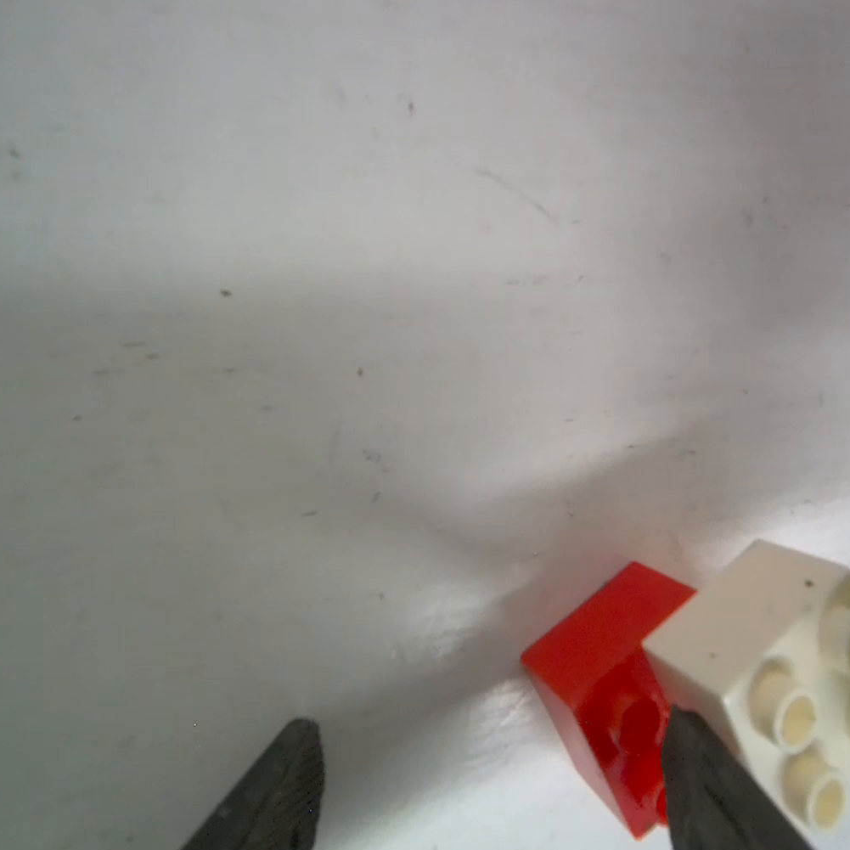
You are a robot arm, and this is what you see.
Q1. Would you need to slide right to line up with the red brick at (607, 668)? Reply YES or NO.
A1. YES

